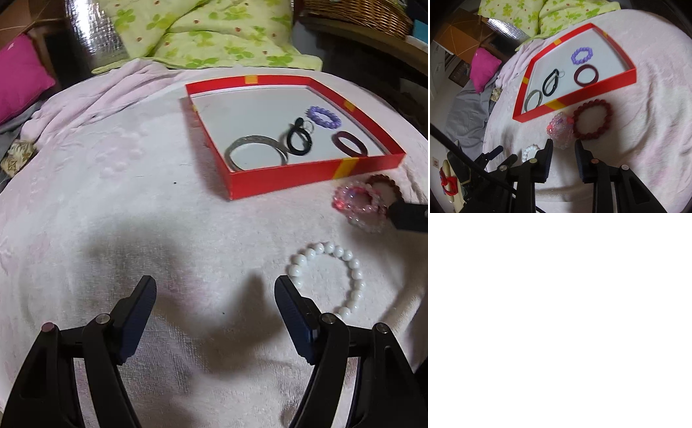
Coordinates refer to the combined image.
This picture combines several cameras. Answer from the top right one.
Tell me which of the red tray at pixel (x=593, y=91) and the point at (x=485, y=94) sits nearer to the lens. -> The red tray at pixel (x=593, y=91)
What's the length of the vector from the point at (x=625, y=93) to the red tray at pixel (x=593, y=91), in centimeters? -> Around 4.7 cm
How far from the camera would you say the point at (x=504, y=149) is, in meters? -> Around 0.266 m
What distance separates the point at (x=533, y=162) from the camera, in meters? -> Around 0.076 m
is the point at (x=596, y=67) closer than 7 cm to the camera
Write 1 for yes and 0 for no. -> 0
